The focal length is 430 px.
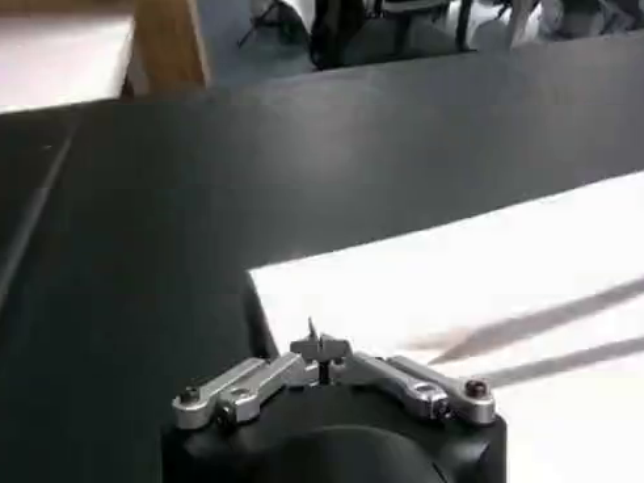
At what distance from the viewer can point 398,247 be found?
1.040ft

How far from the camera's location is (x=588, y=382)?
0.768 feet

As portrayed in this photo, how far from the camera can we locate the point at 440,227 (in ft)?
1.130

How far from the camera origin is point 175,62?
1.030 metres

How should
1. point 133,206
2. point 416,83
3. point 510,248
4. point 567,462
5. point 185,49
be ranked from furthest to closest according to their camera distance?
point 185,49 → point 416,83 → point 133,206 → point 510,248 → point 567,462

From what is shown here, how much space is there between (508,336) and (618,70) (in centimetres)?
48.6

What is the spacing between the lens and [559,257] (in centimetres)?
30.7

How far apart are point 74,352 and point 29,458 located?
0.066 metres

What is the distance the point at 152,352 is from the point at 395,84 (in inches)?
17.55

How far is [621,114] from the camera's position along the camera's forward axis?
475mm

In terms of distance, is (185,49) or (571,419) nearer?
(571,419)

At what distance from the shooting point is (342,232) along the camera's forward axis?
35.0 centimetres

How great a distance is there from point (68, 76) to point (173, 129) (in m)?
0.308

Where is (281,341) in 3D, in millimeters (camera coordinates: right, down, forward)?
(-24, 59, 253)

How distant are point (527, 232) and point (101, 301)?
32.0 centimetres

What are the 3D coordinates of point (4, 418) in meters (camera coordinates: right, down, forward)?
(-0.182, 0.101, 0.237)

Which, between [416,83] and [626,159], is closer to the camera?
[626,159]

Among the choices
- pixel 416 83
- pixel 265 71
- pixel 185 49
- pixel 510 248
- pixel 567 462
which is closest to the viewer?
pixel 567 462

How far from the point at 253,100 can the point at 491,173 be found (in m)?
0.301

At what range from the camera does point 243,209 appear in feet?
1.238

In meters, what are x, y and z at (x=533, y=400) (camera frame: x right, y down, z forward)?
(0.108, 0.082, 0.227)

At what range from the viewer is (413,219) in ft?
1.177

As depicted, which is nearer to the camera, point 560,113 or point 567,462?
point 567,462
